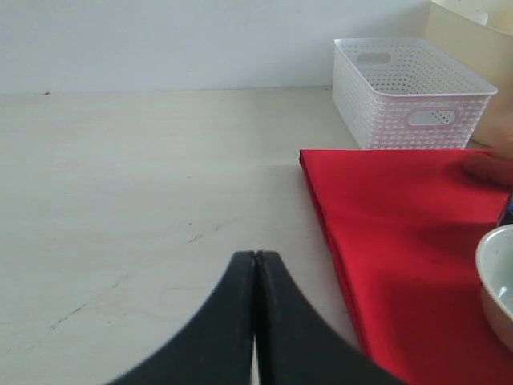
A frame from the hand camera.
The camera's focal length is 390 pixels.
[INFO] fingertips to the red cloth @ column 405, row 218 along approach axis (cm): 24.9
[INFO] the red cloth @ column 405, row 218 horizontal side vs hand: right
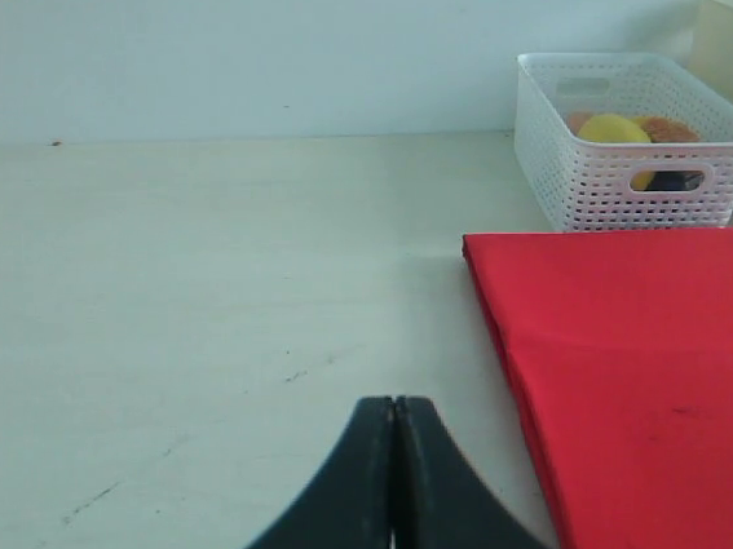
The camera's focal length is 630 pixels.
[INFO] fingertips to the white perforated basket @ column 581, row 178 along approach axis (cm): 35.6
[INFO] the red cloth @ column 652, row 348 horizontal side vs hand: right
